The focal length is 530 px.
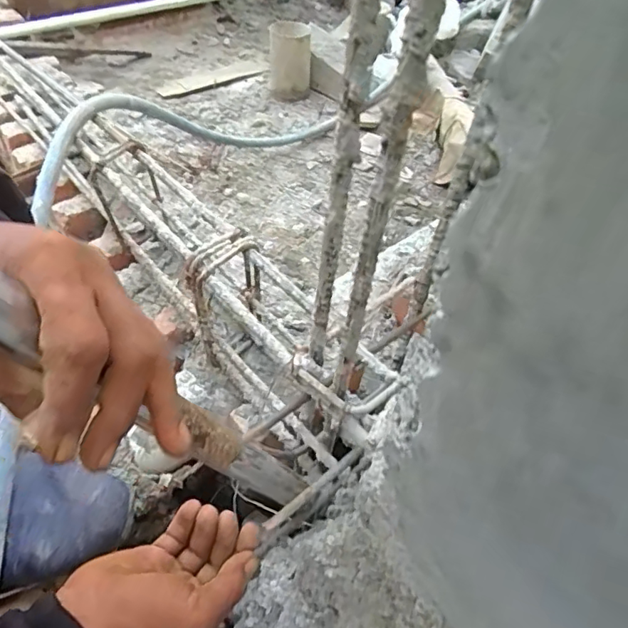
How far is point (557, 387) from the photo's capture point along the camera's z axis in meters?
0.141

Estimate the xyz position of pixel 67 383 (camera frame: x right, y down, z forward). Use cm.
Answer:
(-9.1, 2.6, 19.3)

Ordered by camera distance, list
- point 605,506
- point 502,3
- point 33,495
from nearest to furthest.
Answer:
point 605,506 → point 33,495 → point 502,3

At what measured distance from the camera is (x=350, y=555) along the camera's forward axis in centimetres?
30.2

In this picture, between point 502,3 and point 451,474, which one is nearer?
point 451,474

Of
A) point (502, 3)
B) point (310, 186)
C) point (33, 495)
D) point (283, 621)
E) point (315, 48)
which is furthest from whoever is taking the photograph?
point (502, 3)

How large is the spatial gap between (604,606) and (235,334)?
45.9cm

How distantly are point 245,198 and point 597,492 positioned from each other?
873 mm

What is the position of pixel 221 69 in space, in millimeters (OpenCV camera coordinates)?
(-232, -611, 1312)

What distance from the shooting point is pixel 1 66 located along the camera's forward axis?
3.228ft

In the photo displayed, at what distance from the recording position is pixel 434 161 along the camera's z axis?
1.071 metres

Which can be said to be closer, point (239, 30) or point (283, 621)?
point (283, 621)

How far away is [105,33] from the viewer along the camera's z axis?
4.511ft

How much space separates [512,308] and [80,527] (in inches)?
16.27

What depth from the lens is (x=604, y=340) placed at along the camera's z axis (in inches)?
4.88

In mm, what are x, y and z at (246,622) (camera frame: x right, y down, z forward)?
(-47, 216, 369)

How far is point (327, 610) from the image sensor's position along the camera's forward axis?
32.2 centimetres

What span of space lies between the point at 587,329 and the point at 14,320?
0.194 m

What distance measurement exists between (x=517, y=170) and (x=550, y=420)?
0.233ft

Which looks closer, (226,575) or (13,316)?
(13,316)

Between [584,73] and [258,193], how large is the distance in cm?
89.6

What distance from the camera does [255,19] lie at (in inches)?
58.55

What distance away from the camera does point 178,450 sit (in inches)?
9.60
